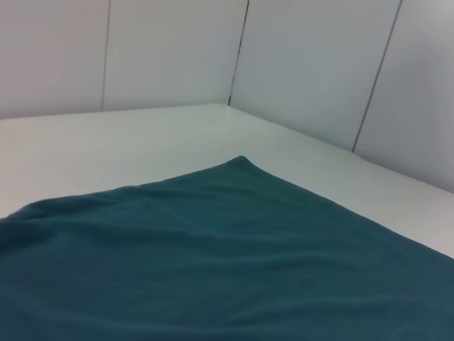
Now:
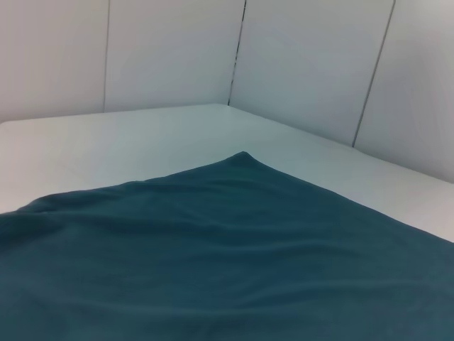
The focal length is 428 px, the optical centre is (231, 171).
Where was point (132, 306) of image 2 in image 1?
[120, 323]
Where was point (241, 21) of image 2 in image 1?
[243, 21]
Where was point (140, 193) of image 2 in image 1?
[134, 199]
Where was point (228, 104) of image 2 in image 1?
[229, 104]
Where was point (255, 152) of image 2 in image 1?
[254, 156]
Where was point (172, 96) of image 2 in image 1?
[171, 96]
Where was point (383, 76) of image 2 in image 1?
[385, 82]
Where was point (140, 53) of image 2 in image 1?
[140, 52]
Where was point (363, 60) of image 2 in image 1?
[366, 64]
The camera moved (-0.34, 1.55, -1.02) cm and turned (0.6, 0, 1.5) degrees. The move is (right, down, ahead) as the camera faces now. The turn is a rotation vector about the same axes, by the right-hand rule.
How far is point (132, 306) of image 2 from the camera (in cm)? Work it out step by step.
Same point in image 1: (120, 323)
Lens distortion: small
With the camera's turn undone = (120, 323) rotated by (-0.6, 0, -1.5) degrees = (124, 331)
Shift in y = 331 - 306 = 25 px
Pixels from centre = 331 - 171 = 160 px
Depth = (focal length * move down - pixels from centre * move ahead) / shift = (428 * 1.55 - 160 * (-1.02)) / 25 = (663.4 - (-163.2)) / 25 = 826.6 / 25 = 33.1 cm
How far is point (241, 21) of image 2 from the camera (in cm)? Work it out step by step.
Same point in image 1: (243, 21)
Lens distortion: small
With the camera's turn undone = (243, 21) rotated by (-0.6, 0, -1.5) degrees = (239, 26)
Shift in y = 26 - 21 = 5 px, too small to triangulate
Depth ~ 112.4 cm
